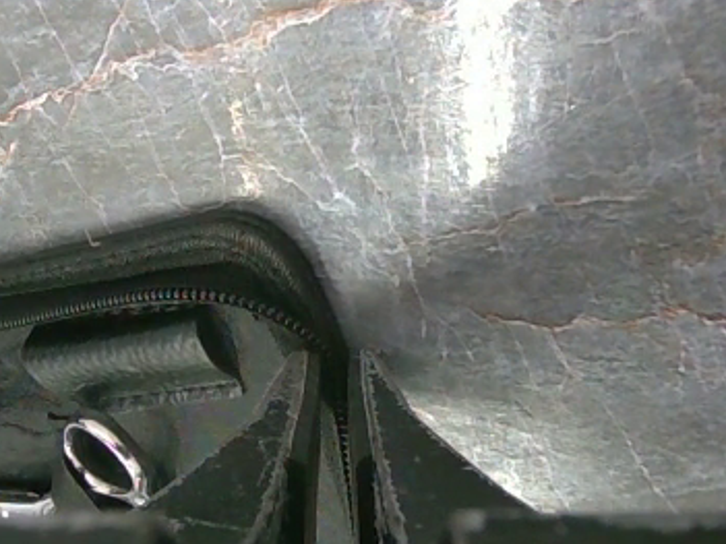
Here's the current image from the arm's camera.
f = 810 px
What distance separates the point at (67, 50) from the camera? about 15.4 centimeters
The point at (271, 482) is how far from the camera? about 9.7 centimeters
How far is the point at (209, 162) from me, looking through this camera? about 14.9 centimeters
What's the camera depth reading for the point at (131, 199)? about 16.4 centimeters
